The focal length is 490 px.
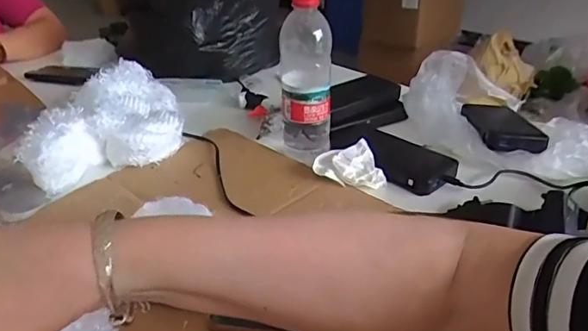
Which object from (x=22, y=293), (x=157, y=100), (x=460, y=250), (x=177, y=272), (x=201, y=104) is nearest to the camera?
(x=22, y=293)

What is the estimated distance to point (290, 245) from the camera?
270 millimetres

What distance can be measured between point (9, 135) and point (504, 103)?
81.6 centimetres

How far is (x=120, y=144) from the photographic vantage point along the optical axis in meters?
0.636

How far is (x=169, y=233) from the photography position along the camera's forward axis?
0.243 meters

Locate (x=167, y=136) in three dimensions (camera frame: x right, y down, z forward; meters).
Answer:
(-0.171, -0.039, 0.656)

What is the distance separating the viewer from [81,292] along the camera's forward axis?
226mm

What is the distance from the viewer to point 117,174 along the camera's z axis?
0.633m

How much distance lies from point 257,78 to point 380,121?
31.4 cm

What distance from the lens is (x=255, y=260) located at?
260mm

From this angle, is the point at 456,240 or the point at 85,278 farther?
the point at 456,240

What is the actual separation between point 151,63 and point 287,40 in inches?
19.53

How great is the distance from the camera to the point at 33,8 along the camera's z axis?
1.234 metres

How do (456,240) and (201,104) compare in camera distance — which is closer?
(456,240)

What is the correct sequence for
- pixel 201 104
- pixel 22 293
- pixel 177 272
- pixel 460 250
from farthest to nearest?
pixel 201 104 > pixel 460 250 > pixel 177 272 > pixel 22 293

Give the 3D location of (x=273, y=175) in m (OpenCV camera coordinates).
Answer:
(-0.026, 0.013, 0.616)

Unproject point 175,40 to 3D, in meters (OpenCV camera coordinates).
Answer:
(-0.219, -0.231, 0.899)

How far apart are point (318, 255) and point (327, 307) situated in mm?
28

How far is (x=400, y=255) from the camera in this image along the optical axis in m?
0.276

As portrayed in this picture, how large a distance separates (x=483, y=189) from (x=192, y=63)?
58.9 centimetres

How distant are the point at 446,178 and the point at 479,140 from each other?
0.268 feet

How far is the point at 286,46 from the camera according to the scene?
23.99 inches

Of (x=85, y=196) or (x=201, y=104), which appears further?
(x=201, y=104)
